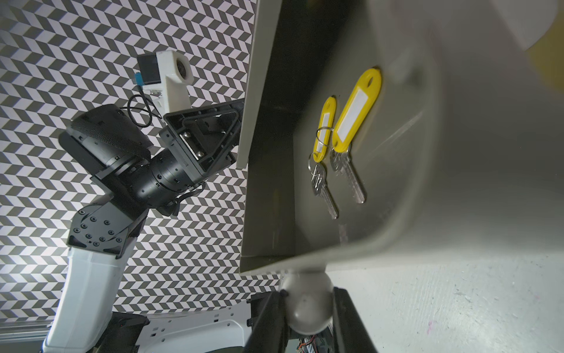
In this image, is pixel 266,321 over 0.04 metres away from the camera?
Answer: yes
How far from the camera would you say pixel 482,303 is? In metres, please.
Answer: approximately 0.169 metres
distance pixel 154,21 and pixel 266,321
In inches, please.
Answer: approximately 26.9 inches
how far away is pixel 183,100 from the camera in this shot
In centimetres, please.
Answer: approximately 25.1 centimetres
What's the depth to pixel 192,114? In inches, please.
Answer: approximately 8.2 inches
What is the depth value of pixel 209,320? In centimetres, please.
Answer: approximately 38.1 centimetres
